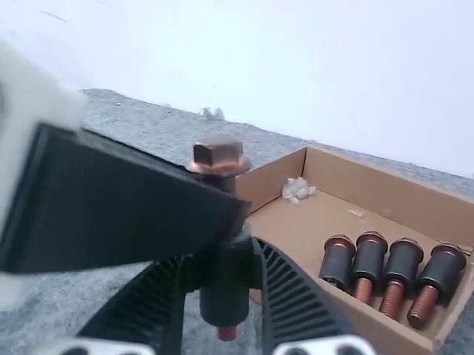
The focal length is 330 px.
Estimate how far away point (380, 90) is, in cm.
39.7
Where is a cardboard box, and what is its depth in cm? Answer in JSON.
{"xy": [401, 206], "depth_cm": 28.1}
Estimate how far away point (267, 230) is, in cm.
27.3
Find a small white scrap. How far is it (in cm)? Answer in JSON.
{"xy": [297, 188], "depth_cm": 31.9}
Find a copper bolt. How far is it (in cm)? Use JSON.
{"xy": [226, 333], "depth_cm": 12.7}
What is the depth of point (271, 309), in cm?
9.1
